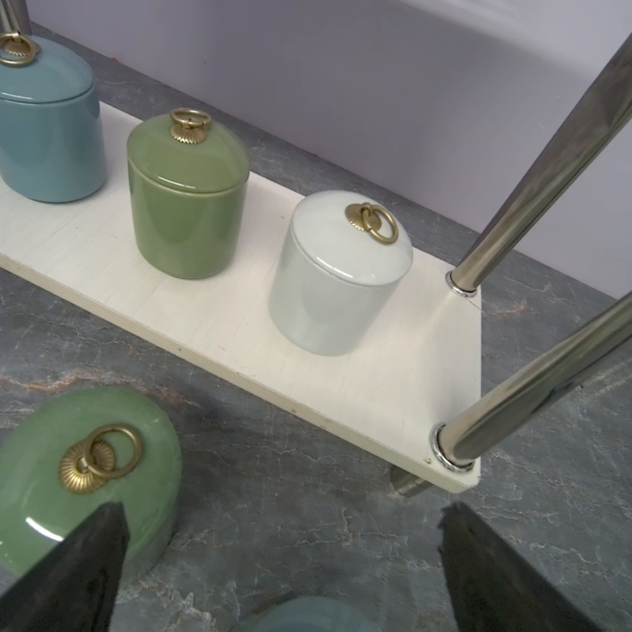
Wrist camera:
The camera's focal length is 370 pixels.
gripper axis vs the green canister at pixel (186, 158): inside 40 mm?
no
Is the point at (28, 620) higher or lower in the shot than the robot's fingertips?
lower
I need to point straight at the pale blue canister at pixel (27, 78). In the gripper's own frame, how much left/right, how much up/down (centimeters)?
left: 15.5 cm, up: 11.0 cm
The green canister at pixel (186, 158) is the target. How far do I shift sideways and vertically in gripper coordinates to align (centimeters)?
left: 5.6 cm, up: 7.1 cm
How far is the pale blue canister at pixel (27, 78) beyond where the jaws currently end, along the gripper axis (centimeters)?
19.4 cm
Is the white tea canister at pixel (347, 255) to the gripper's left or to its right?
right
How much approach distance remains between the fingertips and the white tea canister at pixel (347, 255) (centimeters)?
13.1 cm
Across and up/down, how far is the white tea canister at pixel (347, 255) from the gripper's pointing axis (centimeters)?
right: 3.5 cm, up: 2.7 cm
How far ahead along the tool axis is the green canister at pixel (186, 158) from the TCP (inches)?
6.6 in
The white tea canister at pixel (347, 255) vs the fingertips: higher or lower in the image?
higher
